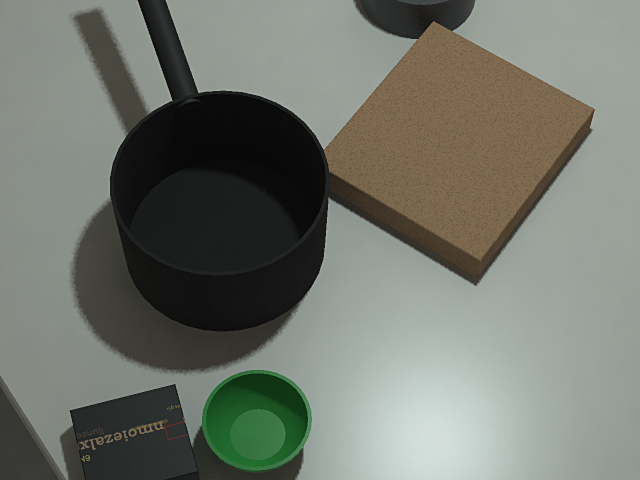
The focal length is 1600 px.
**How far back from the lens is the point at (553, 189)? In meters, please.**
1.34 m

**Camera distance of the point at (335, 113)? In meters, please.**
1.38 m

**Camera-to-pot near (218, 199) range? In meters, please.**
1.33 m

